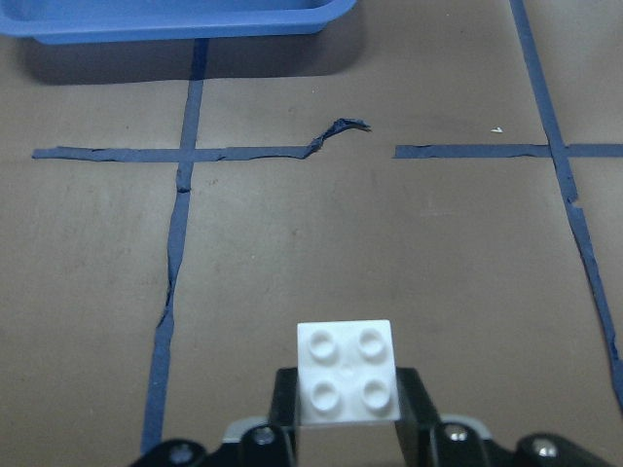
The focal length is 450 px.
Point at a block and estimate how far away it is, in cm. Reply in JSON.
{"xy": [347, 367], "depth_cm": 14.5}
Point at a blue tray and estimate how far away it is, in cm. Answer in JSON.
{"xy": [54, 21], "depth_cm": 29.9}
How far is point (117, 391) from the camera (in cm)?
23.5
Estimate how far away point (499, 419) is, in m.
0.227
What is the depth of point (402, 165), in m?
0.288
